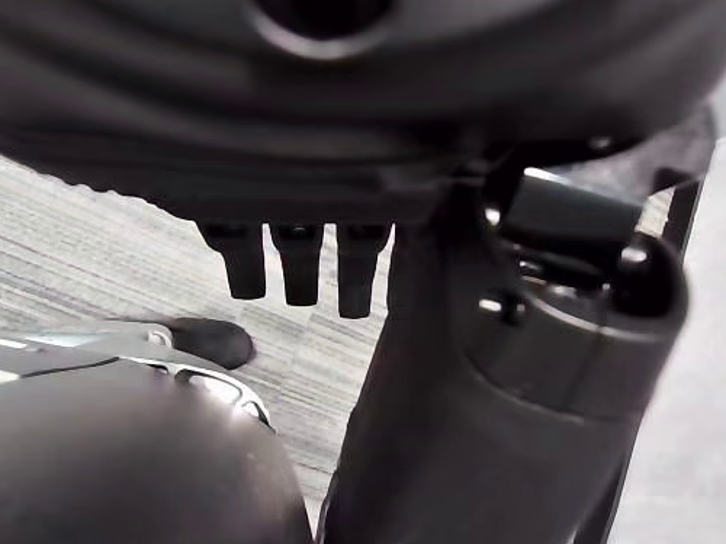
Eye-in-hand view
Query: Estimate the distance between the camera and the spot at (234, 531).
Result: About 8.2 cm.
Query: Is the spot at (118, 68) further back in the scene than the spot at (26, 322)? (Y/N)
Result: N
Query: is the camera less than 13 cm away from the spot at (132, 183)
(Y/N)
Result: Y
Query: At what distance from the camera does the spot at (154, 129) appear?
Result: Close to 5.7 cm.
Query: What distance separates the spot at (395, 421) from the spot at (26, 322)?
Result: Estimated: 60.1 cm.
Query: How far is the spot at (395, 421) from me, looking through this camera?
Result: Approximately 6.6 cm.
